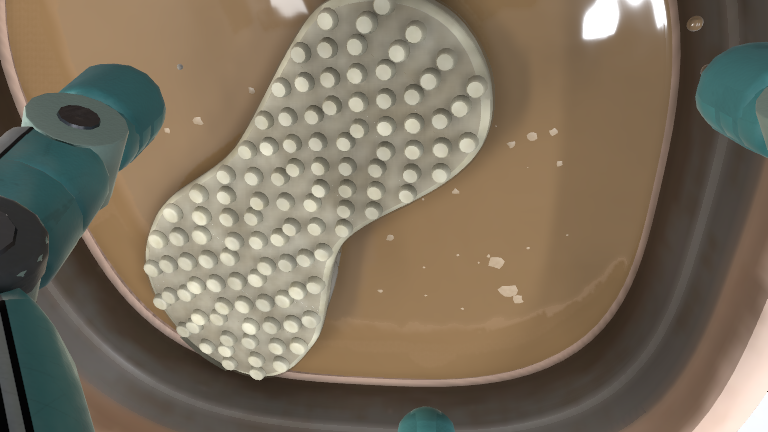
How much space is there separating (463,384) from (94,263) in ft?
0.70

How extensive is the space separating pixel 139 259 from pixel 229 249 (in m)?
0.08

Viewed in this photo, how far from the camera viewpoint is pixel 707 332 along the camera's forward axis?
209 mm

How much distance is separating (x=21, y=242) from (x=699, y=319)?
0.731 feet

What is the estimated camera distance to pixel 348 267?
0.28 metres

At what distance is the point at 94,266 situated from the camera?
0.29 meters

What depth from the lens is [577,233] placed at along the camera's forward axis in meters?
0.24

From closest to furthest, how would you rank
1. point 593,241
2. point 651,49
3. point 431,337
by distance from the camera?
point 651,49, point 593,241, point 431,337

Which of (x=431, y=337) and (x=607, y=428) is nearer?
(x=607, y=428)

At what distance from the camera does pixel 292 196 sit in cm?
22.6

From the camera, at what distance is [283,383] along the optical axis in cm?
33.1

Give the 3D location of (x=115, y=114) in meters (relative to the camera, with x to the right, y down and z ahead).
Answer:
(-0.049, -0.019, 0.101)

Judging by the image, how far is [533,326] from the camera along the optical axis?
0.28 m

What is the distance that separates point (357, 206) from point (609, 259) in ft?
0.39

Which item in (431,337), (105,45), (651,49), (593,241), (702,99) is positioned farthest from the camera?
(431,337)

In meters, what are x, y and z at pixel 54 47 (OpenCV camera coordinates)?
(-0.137, -0.070, 0.226)

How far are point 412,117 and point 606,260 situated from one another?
12.2cm

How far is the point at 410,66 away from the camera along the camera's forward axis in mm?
186

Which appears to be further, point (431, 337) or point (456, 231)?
point (431, 337)

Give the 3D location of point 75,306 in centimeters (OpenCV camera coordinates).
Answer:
(-16.1, 4.7, 28.6)

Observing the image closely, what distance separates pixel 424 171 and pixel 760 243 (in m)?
0.11

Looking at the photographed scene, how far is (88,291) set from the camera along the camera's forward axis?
292 millimetres

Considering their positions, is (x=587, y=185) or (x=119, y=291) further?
(x=119, y=291)
